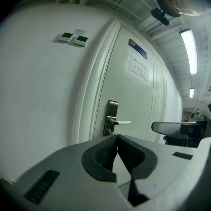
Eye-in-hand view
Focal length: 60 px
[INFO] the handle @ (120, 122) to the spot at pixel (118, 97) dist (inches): 7
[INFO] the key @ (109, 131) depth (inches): 15
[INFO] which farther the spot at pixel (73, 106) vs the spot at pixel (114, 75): spot at pixel (114, 75)
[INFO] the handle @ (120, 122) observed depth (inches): 13
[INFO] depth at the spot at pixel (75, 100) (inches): 12
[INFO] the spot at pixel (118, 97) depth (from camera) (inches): 16
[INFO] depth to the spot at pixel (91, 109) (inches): 13
